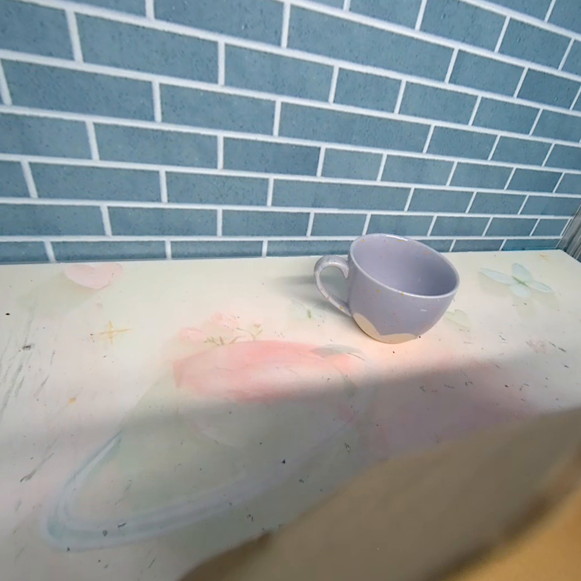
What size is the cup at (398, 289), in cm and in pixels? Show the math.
True span ~ 11.8 cm
Edges: (350, 247), (436, 322)
Span in pixels = sqrt((436 - 350)**2 + (322 - 247)**2) = 114 px
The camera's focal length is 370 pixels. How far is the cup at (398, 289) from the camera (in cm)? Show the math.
Distance = focal length * true span / span in pixels = 370 * 11.8 / 114 = 38.3 cm
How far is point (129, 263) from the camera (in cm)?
42.0
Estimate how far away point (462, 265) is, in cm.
58.8
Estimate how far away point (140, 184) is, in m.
0.417
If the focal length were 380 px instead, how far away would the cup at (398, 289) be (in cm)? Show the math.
Distance = focal length * true span / span in pixels = 380 * 11.8 / 114 = 39.3 cm
